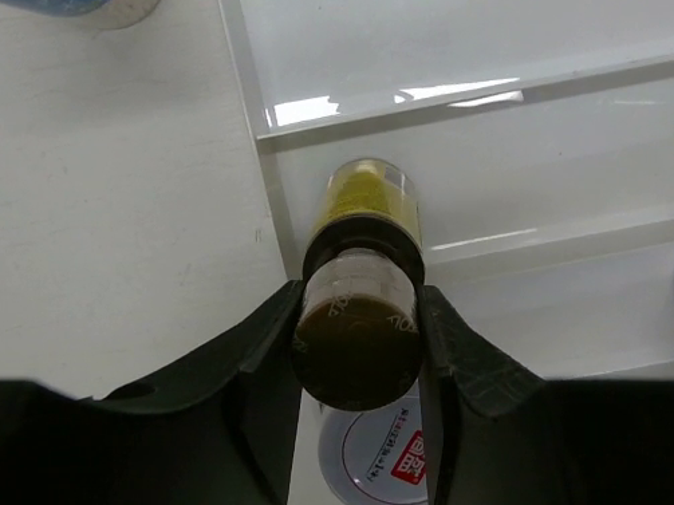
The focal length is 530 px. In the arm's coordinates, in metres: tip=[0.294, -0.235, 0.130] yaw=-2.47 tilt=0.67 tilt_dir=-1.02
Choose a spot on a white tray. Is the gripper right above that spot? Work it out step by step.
White tray: pixel (251, 71)
Spot straight below the gripper: (362, 295)
Offset right in the picture ≈ -0.044 m
Offset up in the picture ≈ 0.071 m
Picture right, in the arm's axes = (cos(yaw), sin(yaw)) = (cos(-2.47), sin(-2.47)) = (-0.783, -0.622)
Picture up, in the arm's axes = (-sin(yaw), cos(yaw)) = (0.622, -0.783)
Move = offset right * picture right + offset up * picture up = -0.044 * (-0.783, -0.622) + 0.071 * (0.622, -0.783) = (0.079, -0.028) m
New position = tip + move = (0.294, -0.235) + (0.079, -0.028) = (0.373, -0.263) m
Distance to move = sqrt(0.079^2 + (-0.028)^2) = 0.084 m
Lined up (within 0.02 m)? 0.084 >= 0.02, so no
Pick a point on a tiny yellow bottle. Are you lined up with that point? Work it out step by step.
Tiny yellow bottle: pixel (369, 198)
Spot straight below the gripper: (362, 295)
Offset right in the picture ≈ 0.004 m
Offset up in the picture ≈ 0.023 m
Picture right, in the arm's axes = (cos(yaw), sin(yaw)) = (cos(-2.47), sin(-2.47)) = (-0.783, -0.622)
Picture up, in the arm's axes = (-sin(yaw), cos(yaw)) = (0.622, -0.783)
Move = offset right * picture right + offset up * picture up = 0.004 * (-0.783, -0.622) + 0.023 * (0.622, -0.783) = (0.011, -0.020) m
New position = tip + move = (0.294, -0.235) + (0.011, -0.020) = (0.305, -0.255) m
Distance to move = sqrt(0.011^2 + (-0.020)^2) = 0.023 m
Lined up (within 0.02 m)? 0.023 >= 0.02, so no
